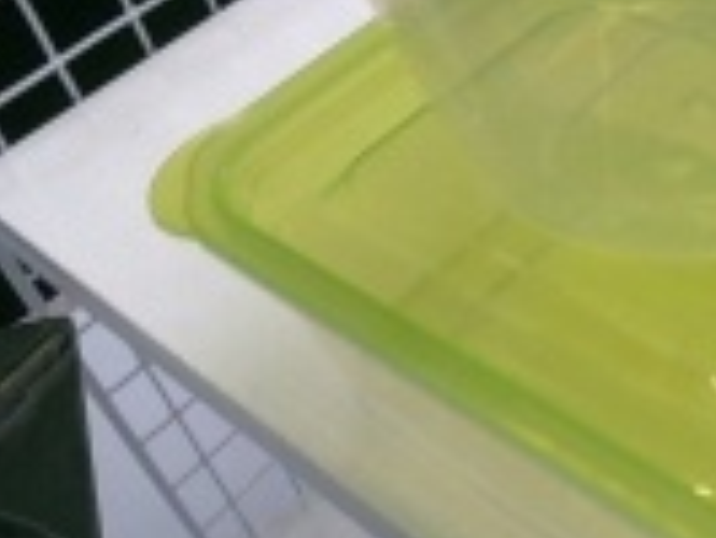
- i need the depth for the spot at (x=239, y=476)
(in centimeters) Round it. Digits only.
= 49
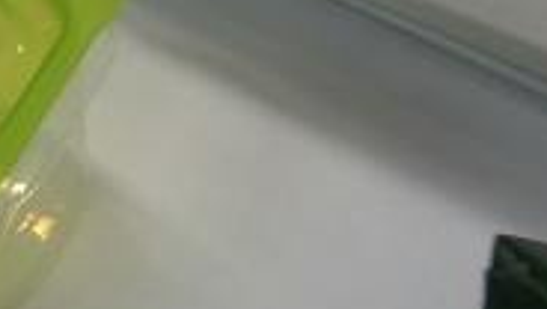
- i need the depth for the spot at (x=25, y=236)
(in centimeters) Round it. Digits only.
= 17
